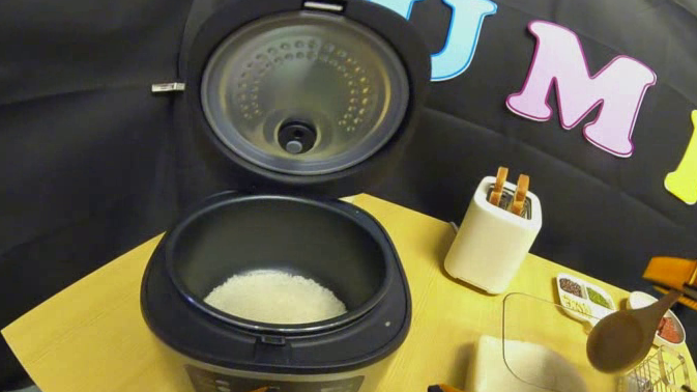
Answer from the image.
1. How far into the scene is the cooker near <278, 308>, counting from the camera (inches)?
Around 12.9 in.
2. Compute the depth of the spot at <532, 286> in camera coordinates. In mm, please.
Somewhere near 565 mm.
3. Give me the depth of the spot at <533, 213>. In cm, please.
It's about 50.3 cm away.
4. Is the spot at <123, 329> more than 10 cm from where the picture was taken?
yes
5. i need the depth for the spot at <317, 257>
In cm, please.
Estimated at 37.4 cm.
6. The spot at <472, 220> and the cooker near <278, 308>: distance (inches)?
~13.3 in
